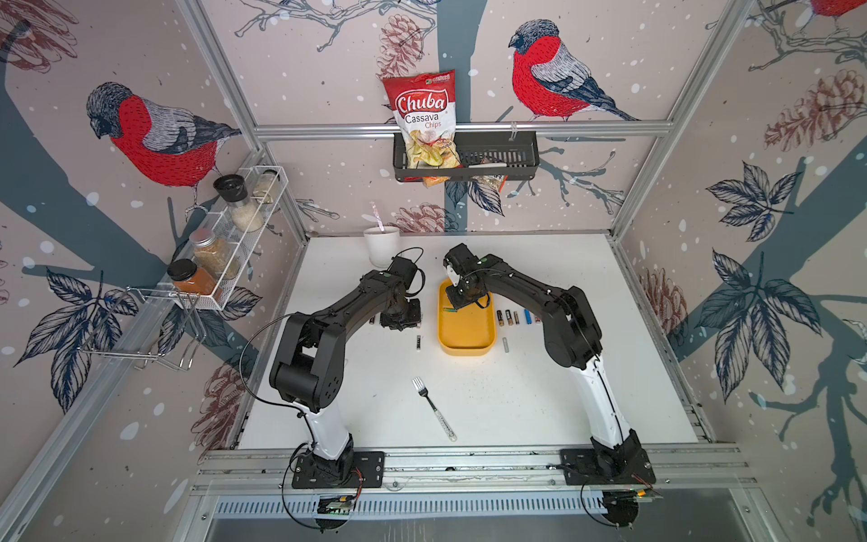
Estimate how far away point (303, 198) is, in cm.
115.5
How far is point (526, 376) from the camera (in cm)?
89.4
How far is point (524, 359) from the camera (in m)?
0.925
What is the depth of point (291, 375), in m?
0.492
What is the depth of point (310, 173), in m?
1.098
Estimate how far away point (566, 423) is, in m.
0.824
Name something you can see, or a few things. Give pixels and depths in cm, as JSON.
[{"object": "silver metal fork", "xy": [420, 388], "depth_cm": 86.8}, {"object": "clear acrylic spice rack", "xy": [244, 204], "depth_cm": 77.1}, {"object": "small clear spice jar", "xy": [267, 181], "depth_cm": 88.4}]
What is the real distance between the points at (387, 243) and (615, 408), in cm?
74.2
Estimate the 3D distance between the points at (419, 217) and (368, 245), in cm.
25.8
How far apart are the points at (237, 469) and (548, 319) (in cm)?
79.2
